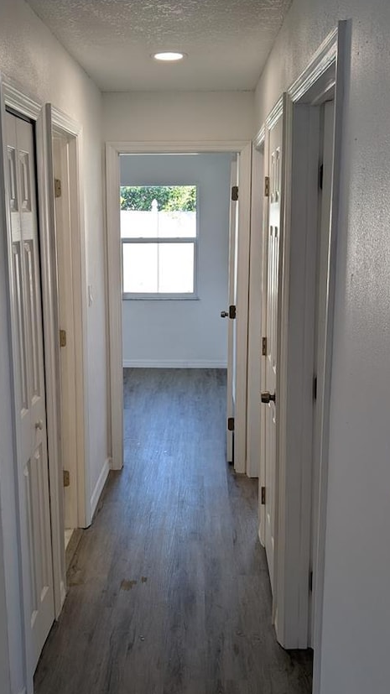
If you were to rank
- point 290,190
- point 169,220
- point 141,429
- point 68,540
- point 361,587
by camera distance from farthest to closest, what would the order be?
1. point 169,220
2. point 141,429
3. point 68,540
4. point 290,190
5. point 361,587

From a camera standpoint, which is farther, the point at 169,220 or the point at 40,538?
the point at 169,220

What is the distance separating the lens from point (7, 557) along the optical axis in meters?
2.15

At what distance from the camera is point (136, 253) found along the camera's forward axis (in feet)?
23.6

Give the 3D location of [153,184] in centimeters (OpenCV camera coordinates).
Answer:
(-44, -173, 698)

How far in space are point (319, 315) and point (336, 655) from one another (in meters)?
1.19

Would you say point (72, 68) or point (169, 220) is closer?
point (72, 68)

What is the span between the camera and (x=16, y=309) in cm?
224

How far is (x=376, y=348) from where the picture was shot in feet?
4.15

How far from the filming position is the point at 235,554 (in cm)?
345

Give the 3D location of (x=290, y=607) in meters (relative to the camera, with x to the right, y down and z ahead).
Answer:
(0.38, 1.03, 2.66)

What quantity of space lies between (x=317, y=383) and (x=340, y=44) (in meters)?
1.27

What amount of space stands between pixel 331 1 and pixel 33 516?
2.01 m

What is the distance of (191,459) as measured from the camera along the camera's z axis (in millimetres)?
4725

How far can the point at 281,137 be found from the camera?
2.65 m

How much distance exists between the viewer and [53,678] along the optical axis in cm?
252

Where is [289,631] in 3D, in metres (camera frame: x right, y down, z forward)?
(0.38, 1.13, 2.68)

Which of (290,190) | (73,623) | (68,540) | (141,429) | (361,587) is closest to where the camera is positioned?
(361,587)

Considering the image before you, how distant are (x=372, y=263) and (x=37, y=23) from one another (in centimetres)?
179

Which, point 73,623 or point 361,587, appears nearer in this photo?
point 361,587

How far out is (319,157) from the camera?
7.63ft

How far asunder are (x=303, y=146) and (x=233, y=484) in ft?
8.35

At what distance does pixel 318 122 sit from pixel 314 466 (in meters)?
1.26
